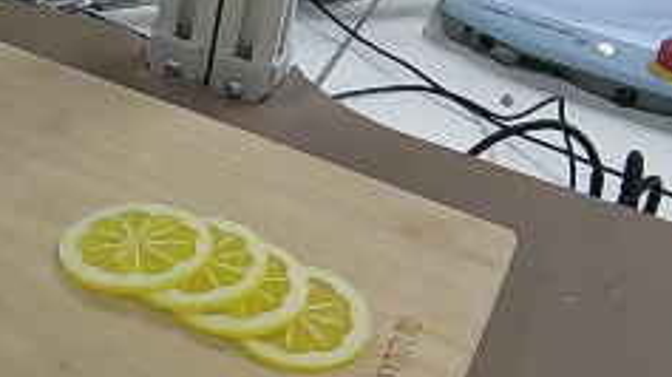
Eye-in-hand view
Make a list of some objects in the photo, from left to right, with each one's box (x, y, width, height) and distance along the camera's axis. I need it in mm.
lemon slice: [57, 201, 156, 94], 512 mm
lemon slice: [145, 218, 124, 94], 511 mm
lemon slice: [176, 244, 133, 93], 503 mm
lemon slice: [238, 266, 133, 105], 501 mm

